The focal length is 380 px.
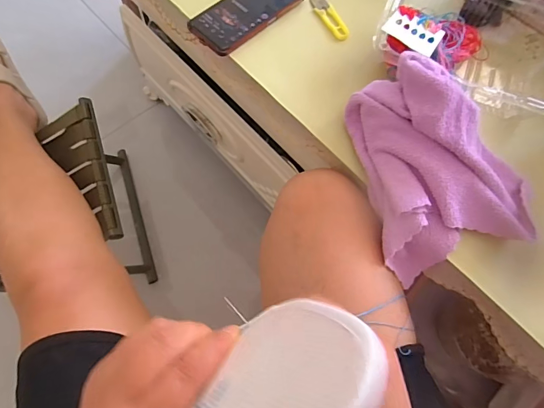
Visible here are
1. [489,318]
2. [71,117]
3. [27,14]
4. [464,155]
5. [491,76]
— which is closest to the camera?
[464,155]

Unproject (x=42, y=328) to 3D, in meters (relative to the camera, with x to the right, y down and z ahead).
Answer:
(-0.277, 0.149, 0.462)

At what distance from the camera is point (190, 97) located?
2.456 feet

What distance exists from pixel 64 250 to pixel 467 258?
491mm

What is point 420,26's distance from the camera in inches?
18.30

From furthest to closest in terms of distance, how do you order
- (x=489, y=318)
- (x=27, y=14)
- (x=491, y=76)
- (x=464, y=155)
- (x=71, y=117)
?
(x=27, y=14) > (x=71, y=117) > (x=491, y=76) > (x=489, y=318) > (x=464, y=155)

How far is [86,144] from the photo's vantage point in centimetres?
67.8

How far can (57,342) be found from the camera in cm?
46.3

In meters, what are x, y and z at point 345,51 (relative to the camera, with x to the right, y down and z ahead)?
(0.100, -0.209, 0.514)

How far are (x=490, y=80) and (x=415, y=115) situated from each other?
0.19 meters

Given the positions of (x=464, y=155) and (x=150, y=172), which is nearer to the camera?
(x=464, y=155)

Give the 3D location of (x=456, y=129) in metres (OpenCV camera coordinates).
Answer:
(0.185, -0.077, 0.393)

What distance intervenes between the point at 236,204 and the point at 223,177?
0.321 ft

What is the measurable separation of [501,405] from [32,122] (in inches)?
37.31

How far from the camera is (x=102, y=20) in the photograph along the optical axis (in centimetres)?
121.8

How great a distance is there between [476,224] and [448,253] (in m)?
0.04

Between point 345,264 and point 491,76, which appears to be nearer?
point 345,264

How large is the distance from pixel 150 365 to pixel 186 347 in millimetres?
20

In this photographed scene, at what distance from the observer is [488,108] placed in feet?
1.60

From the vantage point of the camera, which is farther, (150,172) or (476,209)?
(150,172)

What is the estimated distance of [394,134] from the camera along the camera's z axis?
0.41 m

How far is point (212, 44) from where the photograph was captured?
0.49 meters

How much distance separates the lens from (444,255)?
16.13 inches
